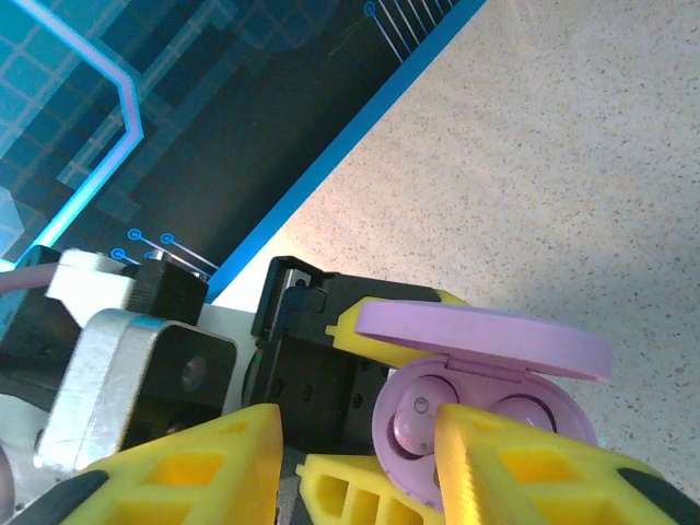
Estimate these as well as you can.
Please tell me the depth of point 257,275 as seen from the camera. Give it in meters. about 0.598 m
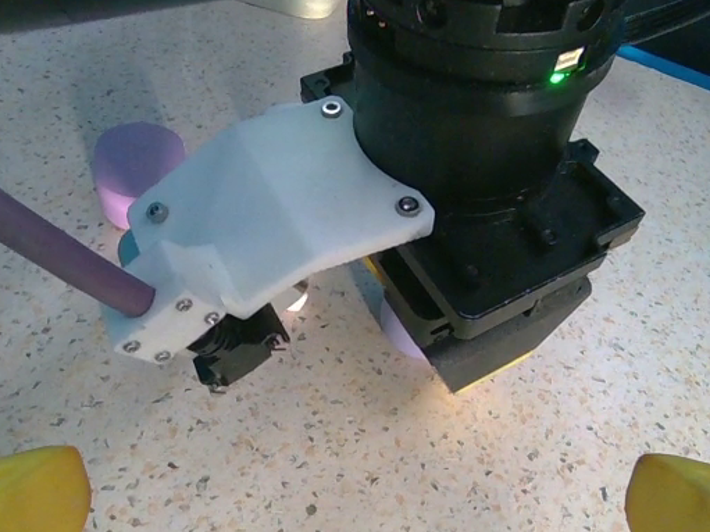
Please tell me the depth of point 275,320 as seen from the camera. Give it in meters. about 0.133 m
